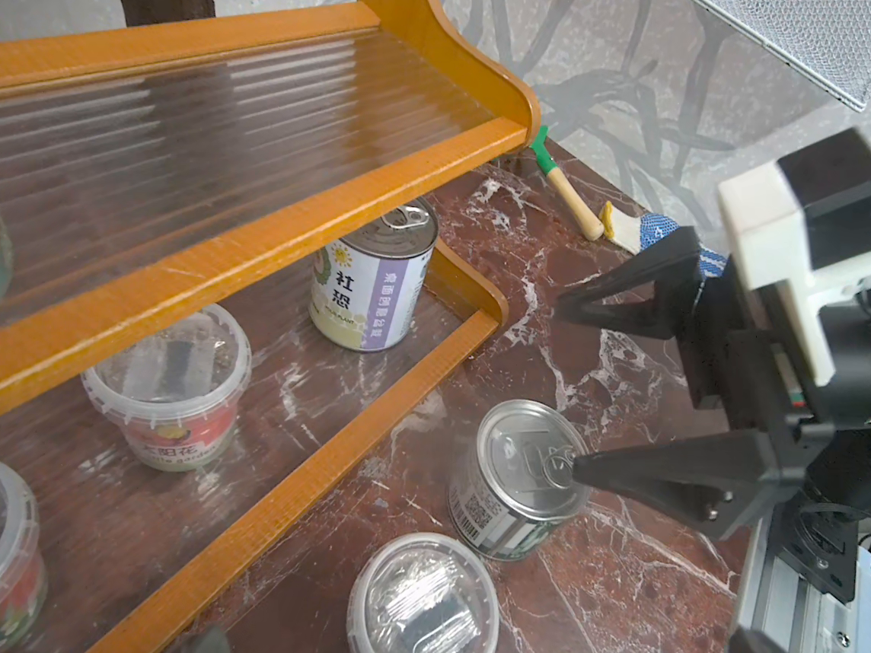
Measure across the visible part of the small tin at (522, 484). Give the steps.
True span ≈ 6.9 cm
Endpoints: (466, 452), (574, 514)
Span in pixels = √((574 − 466)² + (514 − 452)²) = 125 px
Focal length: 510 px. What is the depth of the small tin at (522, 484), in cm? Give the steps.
Distance from the camera = focal length × true span ÷ span in pixels = 510 × 6.9 ÷ 125 = 28.2 cm
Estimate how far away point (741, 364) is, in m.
0.224
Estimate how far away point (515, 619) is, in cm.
30.7
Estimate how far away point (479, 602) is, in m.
0.243
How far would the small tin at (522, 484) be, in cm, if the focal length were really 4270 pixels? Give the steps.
Distance from the camera = focal length × true span ÷ span in pixels = 4270 × 6.9 ÷ 125 = 235.7 cm
